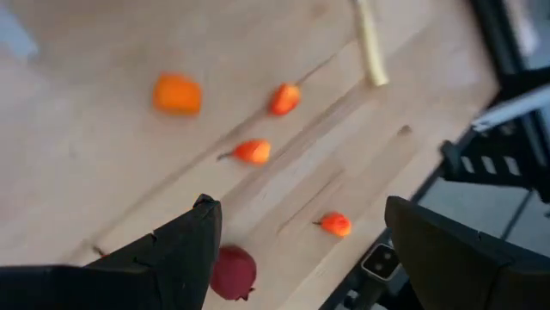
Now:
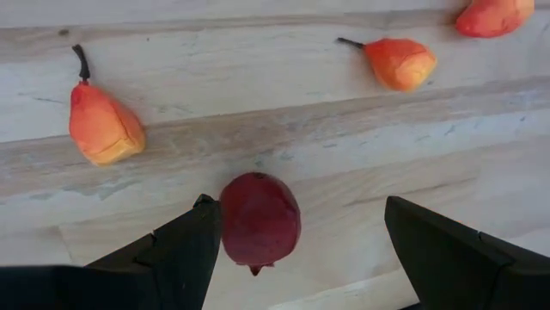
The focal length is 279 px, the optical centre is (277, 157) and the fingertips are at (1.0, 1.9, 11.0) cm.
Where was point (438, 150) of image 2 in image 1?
[309, 170]
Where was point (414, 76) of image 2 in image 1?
[262, 155]
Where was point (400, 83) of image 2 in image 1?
[258, 161]
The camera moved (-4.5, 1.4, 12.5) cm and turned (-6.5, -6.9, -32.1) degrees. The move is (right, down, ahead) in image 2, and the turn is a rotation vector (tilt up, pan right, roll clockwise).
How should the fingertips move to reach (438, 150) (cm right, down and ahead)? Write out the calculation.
Same point in image 1: (309, 170)
Lens distortion: small
With the camera's turn undone = (309, 170) rotated by (6.5, 6.9, 32.1) degrees = (338, 164)
Shift in x = 338 − 438 = -100 px
Pixels from centre = 338 − 277 = 61 px
Depth = (focal length × move right − pixels from centre × move ahead) ÷ shift = (279 × (-4.5) − 61 × 12.5) ÷ (-100) = (-1255.5 − 762.5) ÷ (-100) = -2018 ÷ (-100) = 20.2 cm
Right of the camera ≈ 11.8 cm
Down from the camera ≈ -0.6 cm
From the fingertips = (right, down, depth) − fingertips = (11.8, -0.6, 20.2) − (1.0, 1.9, 11.0) = (10.8, -2.5, 9.2) cm
Would closing now pinch that exact spot? no
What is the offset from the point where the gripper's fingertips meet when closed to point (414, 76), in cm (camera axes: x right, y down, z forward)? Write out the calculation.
Same point in image 1: (262, 155)
Lens distortion: small
With the camera's turn undone = (262, 155) rotated by (6.5, 6.9, 32.1) degrees = (306, 126)
Shift in x = 306 − 414 = -108 px
Pixels from centre = 306 − 277 = 29 px
Depth = (focal length × move right − pixels from centre × move ahead) ÷ shift = (279 × (-4.5) − 29 × 12.5) ÷ (-108) = (-1255.5 − 362.5) ÷ (-108) = -1618 ÷ (-108) = 15.0 cm
Right of the camera = (x − centre x) × depth ÷ focal length = (414 − 277) × 15.0 ÷ 279 = 7.4 cm
Down from the camera = (y − centre y) × depth ÷ focal length = (76 − 157) × 15.0 ÷ 279 = -4.4 cm
From the fingertips = (right, down, depth) − fingertips = (7.4, -4.4, 15.0) − (1.0, 1.9, 11.0) = (6.4, -6.3, 4.0) cm
Would closing now pinch that exact spot? no
